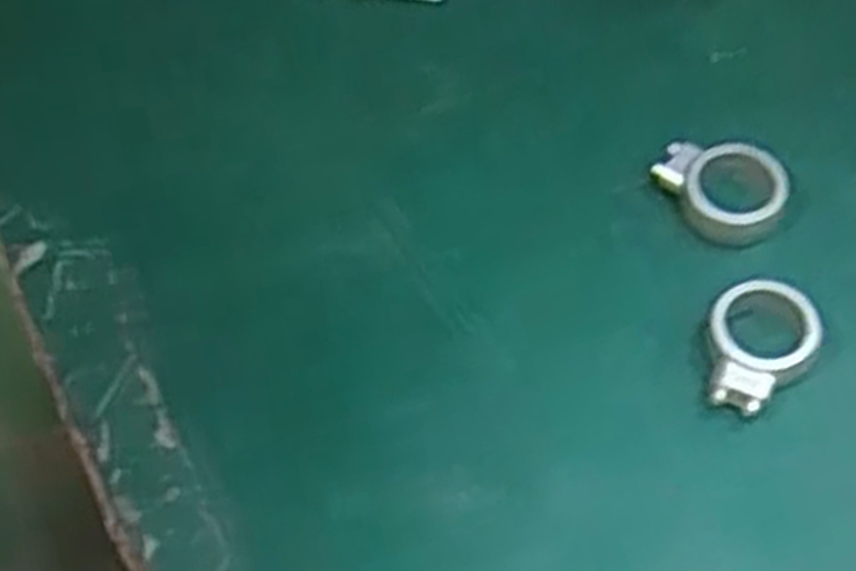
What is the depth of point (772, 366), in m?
0.298
